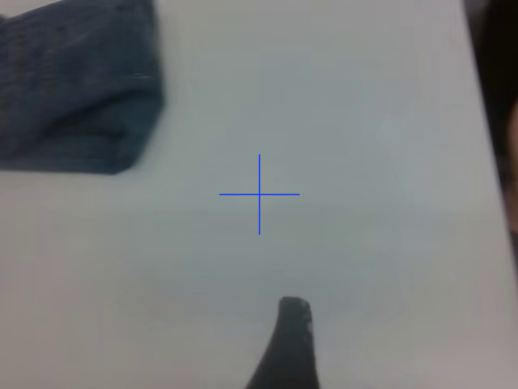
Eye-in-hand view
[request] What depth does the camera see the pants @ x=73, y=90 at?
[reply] around 0.532 meters
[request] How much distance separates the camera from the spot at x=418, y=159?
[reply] around 0.510 meters
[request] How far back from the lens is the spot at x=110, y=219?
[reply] around 0.491 meters
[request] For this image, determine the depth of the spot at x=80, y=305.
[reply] around 0.445 meters
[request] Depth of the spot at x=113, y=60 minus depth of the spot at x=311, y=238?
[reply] around 0.088 meters
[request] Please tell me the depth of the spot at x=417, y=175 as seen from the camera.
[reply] around 0.500 meters
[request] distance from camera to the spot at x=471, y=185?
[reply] around 0.489 meters
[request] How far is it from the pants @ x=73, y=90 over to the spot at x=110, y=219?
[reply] around 0.151 meters
